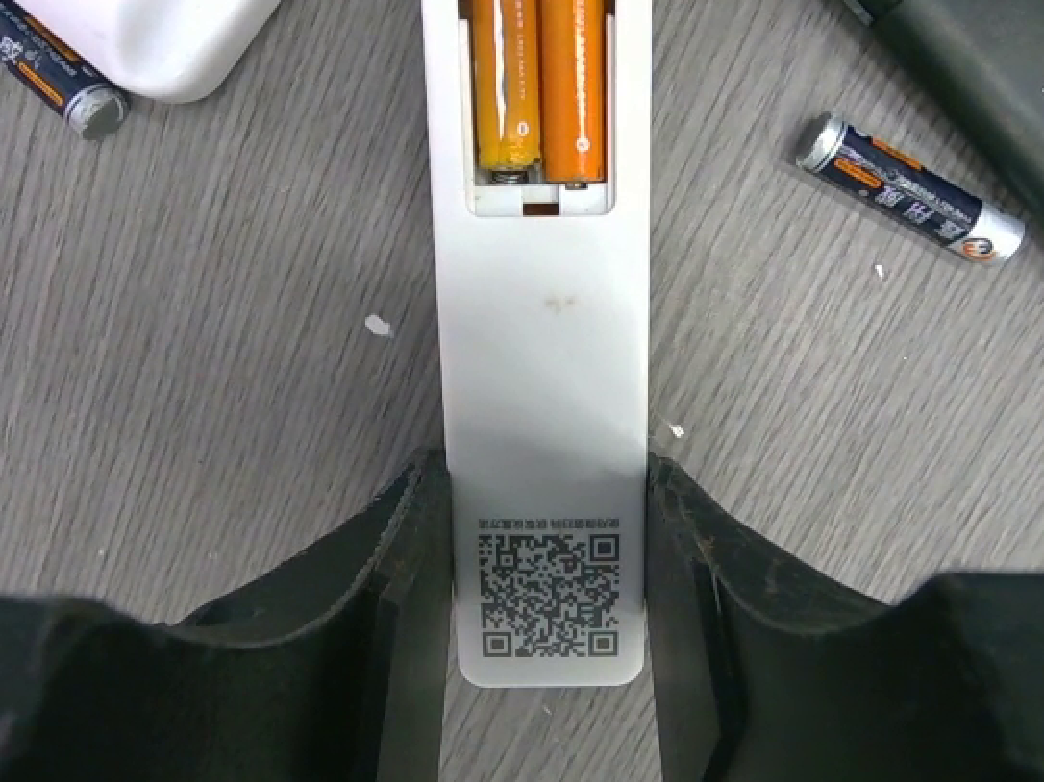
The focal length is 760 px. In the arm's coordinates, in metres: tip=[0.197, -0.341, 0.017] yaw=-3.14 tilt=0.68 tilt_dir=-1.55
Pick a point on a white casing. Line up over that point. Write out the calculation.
White casing: pixel (541, 294)
Where the gripper would land: (550, 469)
Gap right in the picture ≈ -0.001 m
Gap up in the picture ≈ 0.036 m
Picture right, in the arm's axes = (cos(yaw), sin(yaw)) = (cos(-3.14), sin(-3.14)) = (-1.000, -0.002)
Picture up, in the arm's axes = (-sin(yaw), cos(yaw)) = (0.002, -1.000)
Move = gap right × picture right + gap up × picture up = -0.001 × (-1.000, -0.002) + 0.036 × (0.002, -1.000) = (0.001, -0.036) m
Target = tip + move = (0.197, -0.341) + (0.001, -0.036) = (0.198, -0.377) m
Distance to move = √(0.001² + (-0.036)²) = 0.036 m
Lined up already (within 0.02 m)? 0.036 ≥ 0.02, so no
